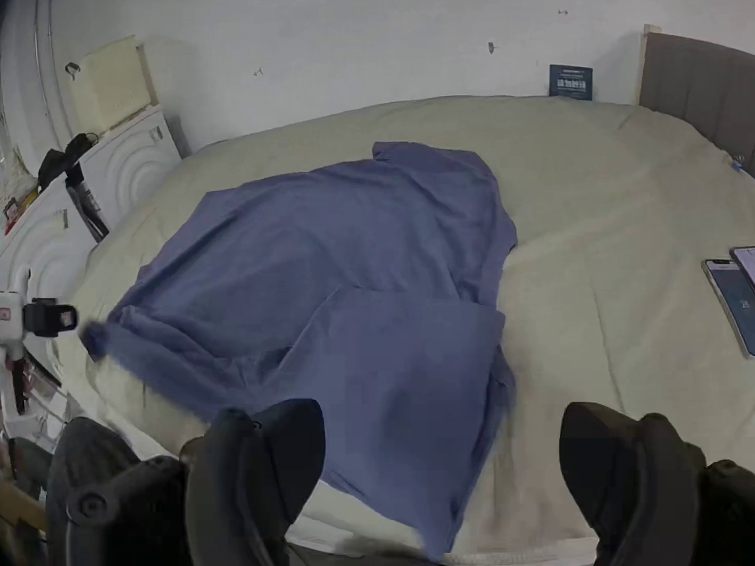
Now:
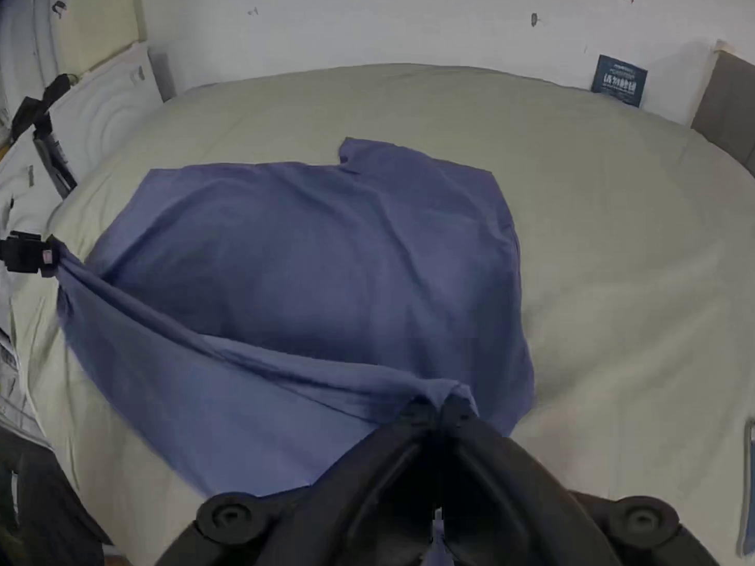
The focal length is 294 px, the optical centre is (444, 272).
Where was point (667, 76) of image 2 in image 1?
[611, 71]
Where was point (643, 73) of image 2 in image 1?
[589, 71]
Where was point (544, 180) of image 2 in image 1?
[510, 150]
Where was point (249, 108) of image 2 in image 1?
[277, 147]
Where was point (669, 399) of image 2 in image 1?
[619, 241]
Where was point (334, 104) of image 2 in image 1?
[349, 134]
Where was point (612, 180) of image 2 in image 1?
[560, 144]
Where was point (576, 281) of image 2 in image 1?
[537, 192]
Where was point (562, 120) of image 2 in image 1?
[522, 118]
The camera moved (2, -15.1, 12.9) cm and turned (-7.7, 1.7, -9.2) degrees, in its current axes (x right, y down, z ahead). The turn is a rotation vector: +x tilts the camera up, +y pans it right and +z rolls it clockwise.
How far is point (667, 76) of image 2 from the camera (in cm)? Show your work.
In image 1: (611, 71)
Lens distortion: too large to triangulate
Depth ≈ 62.5 cm
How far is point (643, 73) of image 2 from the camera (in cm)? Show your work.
In image 1: (589, 71)
Lens distortion: too large to triangulate
Depth ≈ 65.0 cm
